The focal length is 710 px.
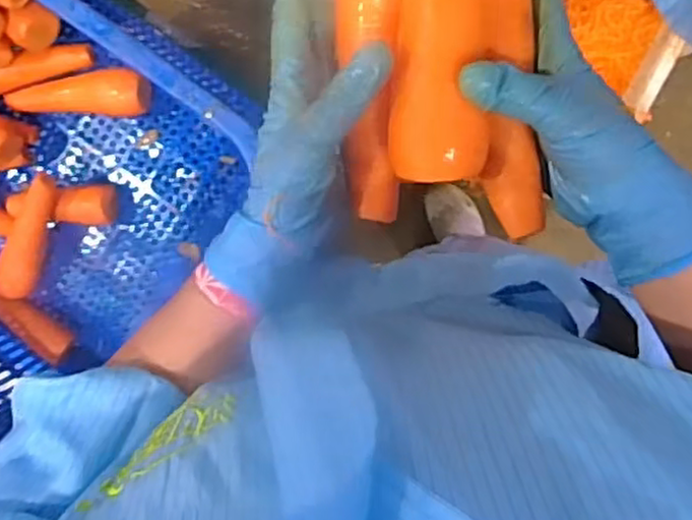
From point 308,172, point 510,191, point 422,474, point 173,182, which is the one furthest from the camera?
point 173,182

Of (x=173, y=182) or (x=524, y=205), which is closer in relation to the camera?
(x=524, y=205)

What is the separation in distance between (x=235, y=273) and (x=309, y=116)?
91mm

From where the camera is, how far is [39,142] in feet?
2.746

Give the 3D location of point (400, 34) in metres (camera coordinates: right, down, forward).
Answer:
(0.027, -0.110, 0.338)

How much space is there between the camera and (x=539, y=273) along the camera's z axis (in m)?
0.542

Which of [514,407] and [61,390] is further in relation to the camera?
[61,390]

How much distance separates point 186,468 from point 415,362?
0.346 ft

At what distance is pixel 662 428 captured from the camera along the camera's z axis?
26.2cm

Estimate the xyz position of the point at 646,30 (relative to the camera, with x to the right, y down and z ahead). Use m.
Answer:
(0.439, -0.336, 1.019)

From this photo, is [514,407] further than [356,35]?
No

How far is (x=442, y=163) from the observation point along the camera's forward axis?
13.77 inches

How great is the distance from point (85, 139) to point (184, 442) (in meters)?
0.629

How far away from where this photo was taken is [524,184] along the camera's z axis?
37.4cm

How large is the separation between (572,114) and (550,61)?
41mm

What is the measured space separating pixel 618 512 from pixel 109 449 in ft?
0.767

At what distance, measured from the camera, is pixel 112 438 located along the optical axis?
13.87 inches

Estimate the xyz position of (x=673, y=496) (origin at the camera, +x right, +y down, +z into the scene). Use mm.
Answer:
(105, 75, 236)

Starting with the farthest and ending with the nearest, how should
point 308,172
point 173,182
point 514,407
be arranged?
point 173,182 > point 308,172 > point 514,407

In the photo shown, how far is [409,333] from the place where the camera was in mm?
355

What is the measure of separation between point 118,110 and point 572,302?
1.779ft

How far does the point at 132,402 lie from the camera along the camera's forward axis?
0.359 m

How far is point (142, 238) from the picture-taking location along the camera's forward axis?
852mm
